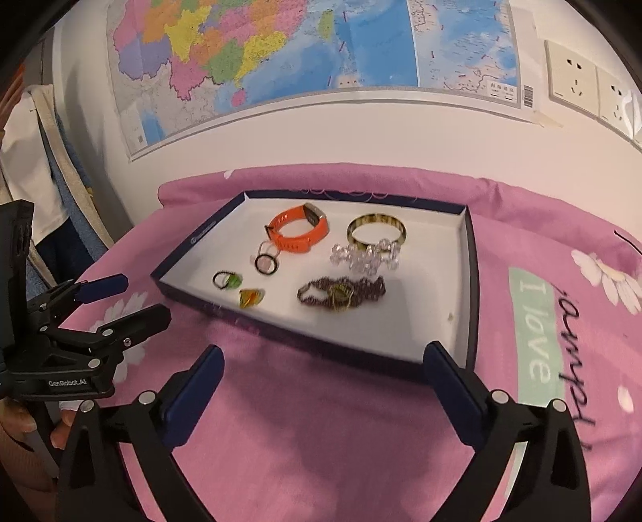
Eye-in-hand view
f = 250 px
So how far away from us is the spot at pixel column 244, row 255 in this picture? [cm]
26.2 centimeters
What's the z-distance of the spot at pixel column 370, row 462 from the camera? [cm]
10.8 centimeters
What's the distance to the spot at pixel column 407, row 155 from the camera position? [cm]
28.5 centimeters
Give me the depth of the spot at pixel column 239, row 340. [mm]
184 millimeters
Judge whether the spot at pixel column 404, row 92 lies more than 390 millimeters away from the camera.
no
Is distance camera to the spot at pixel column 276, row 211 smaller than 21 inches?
yes
